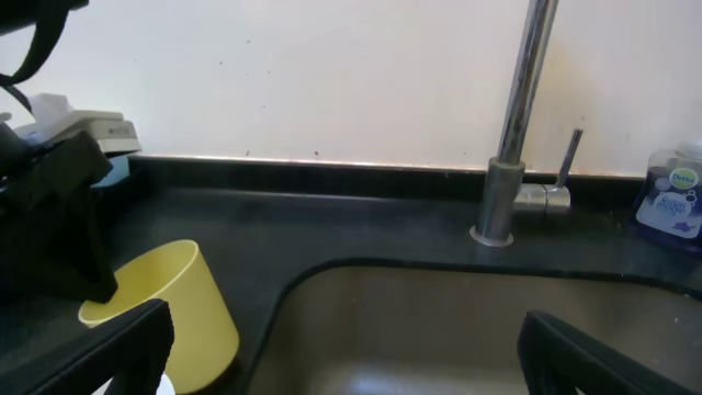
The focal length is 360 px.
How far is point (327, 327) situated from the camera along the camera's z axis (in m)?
0.390

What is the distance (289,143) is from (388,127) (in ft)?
0.457

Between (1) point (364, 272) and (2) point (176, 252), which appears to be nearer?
(2) point (176, 252)

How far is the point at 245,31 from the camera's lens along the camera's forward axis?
1.445ft

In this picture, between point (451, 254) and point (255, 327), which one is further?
point (451, 254)

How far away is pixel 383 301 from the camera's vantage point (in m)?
0.395

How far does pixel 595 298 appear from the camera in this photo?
37.2 cm

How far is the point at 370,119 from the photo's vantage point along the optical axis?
476mm

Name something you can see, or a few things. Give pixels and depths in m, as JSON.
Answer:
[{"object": "soap bottle", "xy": [670, 203], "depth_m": 0.407}, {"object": "faucet", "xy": [516, 131], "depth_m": 0.365}]

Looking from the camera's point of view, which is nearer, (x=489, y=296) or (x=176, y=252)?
(x=176, y=252)

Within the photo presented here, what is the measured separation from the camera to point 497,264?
37.9cm

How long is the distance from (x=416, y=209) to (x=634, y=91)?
302mm

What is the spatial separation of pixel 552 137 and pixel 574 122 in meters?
0.031

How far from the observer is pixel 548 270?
1.219ft

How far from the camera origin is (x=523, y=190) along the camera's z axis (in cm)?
39.6

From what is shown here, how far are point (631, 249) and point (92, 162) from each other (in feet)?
1.703

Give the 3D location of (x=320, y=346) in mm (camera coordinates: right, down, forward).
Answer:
(-31, 159, 392)

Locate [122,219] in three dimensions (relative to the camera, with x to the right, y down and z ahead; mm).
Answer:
(-289, 24, 454)
